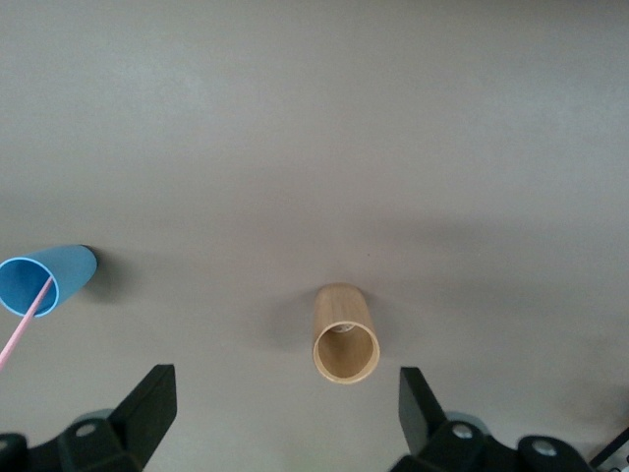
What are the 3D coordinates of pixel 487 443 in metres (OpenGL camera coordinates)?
(0.046, -0.055, -0.101)

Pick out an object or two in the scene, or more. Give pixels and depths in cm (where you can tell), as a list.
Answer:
- chopstick (21, 328): 45.0 cm
- blue cup (43, 276)
- tan-brown cylinder cup (345, 337): 55.6 cm

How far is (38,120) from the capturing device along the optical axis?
0.52 meters

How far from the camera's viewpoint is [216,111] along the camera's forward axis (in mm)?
508

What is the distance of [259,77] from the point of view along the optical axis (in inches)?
19.54

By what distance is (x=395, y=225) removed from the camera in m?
0.54

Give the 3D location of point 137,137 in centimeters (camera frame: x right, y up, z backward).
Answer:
(-24.6, 13.8, -51.8)

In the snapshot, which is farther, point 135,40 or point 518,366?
point 518,366

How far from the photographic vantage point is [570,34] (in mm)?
477

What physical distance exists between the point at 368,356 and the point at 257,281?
0.20 meters

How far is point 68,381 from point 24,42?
19.84 inches

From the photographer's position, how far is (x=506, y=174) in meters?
0.52

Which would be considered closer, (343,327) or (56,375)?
(343,327)

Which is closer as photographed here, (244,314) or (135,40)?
(135,40)

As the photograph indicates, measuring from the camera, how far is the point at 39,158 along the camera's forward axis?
52.8 cm

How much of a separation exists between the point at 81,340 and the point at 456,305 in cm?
58.7

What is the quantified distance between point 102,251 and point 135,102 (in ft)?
0.72

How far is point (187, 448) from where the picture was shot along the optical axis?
0.64 meters
